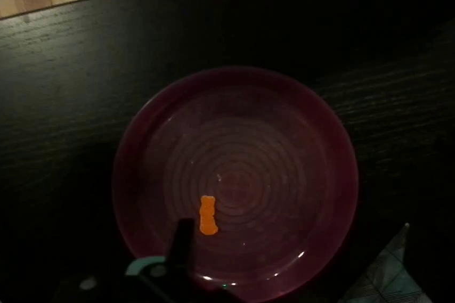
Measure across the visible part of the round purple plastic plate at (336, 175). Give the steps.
Real size ≈ 18.3 cm
Edges: (126, 130), (350, 227)
Apparent size = √((350 - 126)² + (227 - 130)²) = 244 px
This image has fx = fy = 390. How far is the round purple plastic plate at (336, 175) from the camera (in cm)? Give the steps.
Distance from the camera = focal length · real size / apparent size = 390 · 18.3 / 244 = 29.2 cm
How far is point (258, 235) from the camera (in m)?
0.319
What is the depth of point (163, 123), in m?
0.297
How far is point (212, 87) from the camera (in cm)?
28.8
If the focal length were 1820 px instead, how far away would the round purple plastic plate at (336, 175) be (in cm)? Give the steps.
Distance from the camera = focal length · real size / apparent size = 1820 · 18.3 / 244 = 136.5 cm
